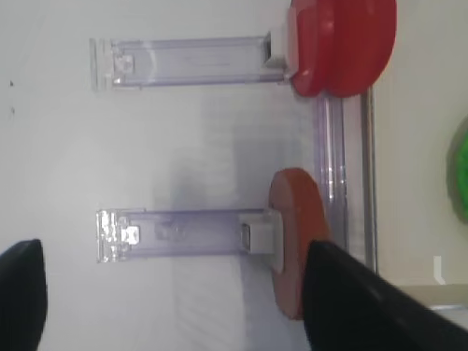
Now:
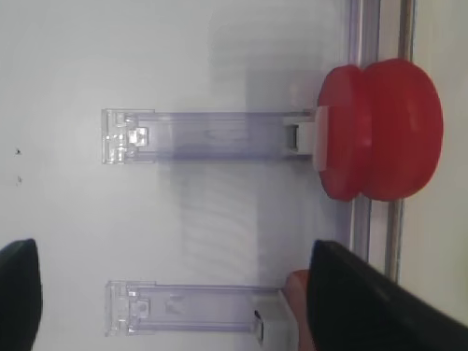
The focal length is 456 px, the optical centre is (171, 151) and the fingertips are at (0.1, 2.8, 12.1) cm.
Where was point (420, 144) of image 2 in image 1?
[377, 26]
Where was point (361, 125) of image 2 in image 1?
[325, 15]
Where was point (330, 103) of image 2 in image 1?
[298, 7]
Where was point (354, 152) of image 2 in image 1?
[319, 38]
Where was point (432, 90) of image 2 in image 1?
out of view
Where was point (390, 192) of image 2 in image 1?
[353, 84]
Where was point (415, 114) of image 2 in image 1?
[371, 1]
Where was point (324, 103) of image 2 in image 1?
[294, 6]
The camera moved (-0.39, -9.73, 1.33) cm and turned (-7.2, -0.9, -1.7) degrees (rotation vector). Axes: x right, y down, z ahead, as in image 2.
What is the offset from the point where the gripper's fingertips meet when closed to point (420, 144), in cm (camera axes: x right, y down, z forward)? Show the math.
Same point in image 1: (377, 26)
Lens distortion: small
Corrected for the turn = (377, 26) rotated by (7.2, 0.9, 1.7) degrees = (400, -33)
Shift in y = -33 − 144 = -177 px
Pixels from centre = -33 − 151 = -184 px
Depth = (focal length × move down − pixels from centre × move ahead) ÷ shift = (456 × (-9.73) − (-184) × 1.33) ÷ (-177) = (-4436.88 − (-244.72)) ÷ (-177) = -4192.16 ÷ (-177) = 23.7 cm
Right of the camera = (x − centre x) × depth ÷ focal length = (420 − 171) × 23.7 ÷ 456 = 12.9 cm
Down from the camera = (y − centre y) × depth ÷ focal length = (144 − 151) × 23.7 ÷ 456 = -0.4 cm
Offset = (right, down, depth) − fingertips = (12.9, -0.4, 23.7) − (0.1, 2.8, 12.1) = (12.8, -3.2, 11.6) cm
Would the fingertips close on that exact spot? no
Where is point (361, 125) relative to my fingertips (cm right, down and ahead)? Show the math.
Same point in image 1: (325, 15)
Lens distortion: small
Corrected for the turn = (325, 15) rotated by (7.2, 0.9, 1.7) degrees = (346, -46)
Shift in y = -46 − 125 = -171 px
Pixels from centre = -46 − 151 = -197 px
Depth = (focal length × move down − pixels from centre × move ahead) ÷ shift = (456 × (-9.73) − (-197) × 1.33) ÷ (-171) = (-4436.88 − (-262.01)) ÷ (-171) = -4174.87 ÷ (-171) = 24.4 cm
Right of the camera = (x − centre x) × depth ÷ focal length = (361 − 171) × 24.4 ÷ 456 = 10.2 cm
Down from the camera = (y − centre y) × depth ÷ focal length = (125 − 151) × 24.4 ÷ 456 = -1.4 cm
Offset = (right, down, depth) − fingertips = (10.2, -1.4, 24.4) − (0.1, 2.8, 12.1) = (10.1, -4.2, 12.3) cm
Would the fingertips close on that exact spot? no
